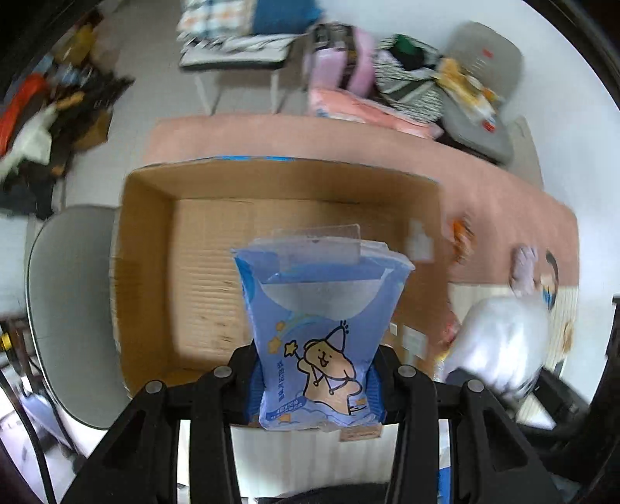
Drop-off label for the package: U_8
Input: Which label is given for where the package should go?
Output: The package should go to U_8.
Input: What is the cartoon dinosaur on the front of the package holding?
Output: It's not a dinosaur; it's a puppy-like character holding a star wand.
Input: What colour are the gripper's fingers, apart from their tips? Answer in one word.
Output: Black
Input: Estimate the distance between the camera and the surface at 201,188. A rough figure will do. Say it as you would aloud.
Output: twenty-five centimetres
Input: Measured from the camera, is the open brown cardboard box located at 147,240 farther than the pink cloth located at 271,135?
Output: nope
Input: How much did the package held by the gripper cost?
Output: Can't tell from the photo.
